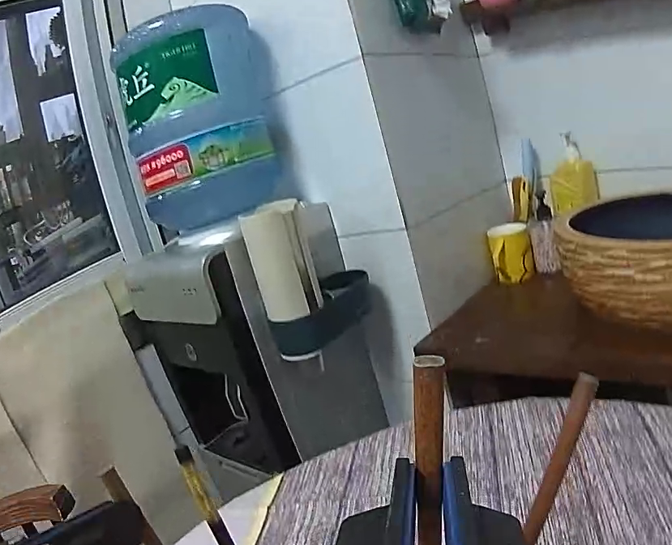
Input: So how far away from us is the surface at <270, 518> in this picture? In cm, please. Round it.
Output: 48 cm, roughly.
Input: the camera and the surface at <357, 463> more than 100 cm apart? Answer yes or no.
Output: No
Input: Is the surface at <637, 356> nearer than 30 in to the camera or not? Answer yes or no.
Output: Yes
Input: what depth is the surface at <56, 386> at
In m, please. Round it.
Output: Maybe 0.84 m.
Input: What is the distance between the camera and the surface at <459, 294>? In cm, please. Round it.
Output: About 92 cm from the camera.
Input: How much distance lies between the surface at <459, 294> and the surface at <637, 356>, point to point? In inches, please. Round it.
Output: Straight line: 16 in.
